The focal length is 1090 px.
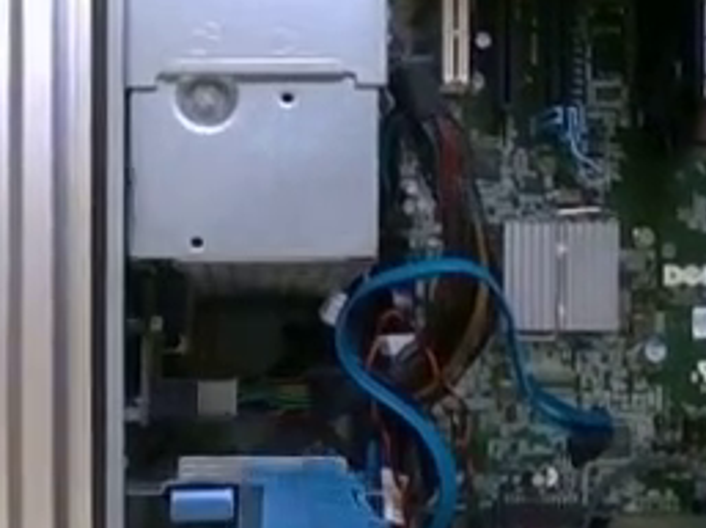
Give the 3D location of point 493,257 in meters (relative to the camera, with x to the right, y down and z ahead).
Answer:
(0.052, -0.002, 0.424)

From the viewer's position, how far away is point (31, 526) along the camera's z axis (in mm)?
416

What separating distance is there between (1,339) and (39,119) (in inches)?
3.54

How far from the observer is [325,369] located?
1.211ft

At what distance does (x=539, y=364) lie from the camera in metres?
0.425

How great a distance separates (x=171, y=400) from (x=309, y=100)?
0.089 metres

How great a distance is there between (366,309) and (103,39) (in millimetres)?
143

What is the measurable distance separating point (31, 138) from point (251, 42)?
0.188 m

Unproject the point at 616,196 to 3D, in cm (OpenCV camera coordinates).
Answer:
(9.9, -2.4, 43.5)

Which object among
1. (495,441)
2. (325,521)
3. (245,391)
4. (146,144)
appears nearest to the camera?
(325,521)

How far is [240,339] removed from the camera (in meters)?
0.408

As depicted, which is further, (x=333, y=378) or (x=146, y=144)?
(x=333, y=378)

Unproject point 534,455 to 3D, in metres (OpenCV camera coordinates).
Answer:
(0.069, 0.073, 0.421)

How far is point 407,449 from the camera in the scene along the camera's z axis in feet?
1.178

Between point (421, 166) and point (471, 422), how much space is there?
4.27 inches

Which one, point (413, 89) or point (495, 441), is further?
point (495, 441)

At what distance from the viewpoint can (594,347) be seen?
429 millimetres

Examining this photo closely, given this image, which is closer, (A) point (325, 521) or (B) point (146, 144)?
(A) point (325, 521)

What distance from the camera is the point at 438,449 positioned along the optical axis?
319mm

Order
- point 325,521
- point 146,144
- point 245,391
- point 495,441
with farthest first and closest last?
point 495,441 → point 245,391 → point 146,144 → point 325,521

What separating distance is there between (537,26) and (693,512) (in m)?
0.195

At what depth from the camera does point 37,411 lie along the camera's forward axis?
0.422 m

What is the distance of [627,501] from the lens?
0.425m
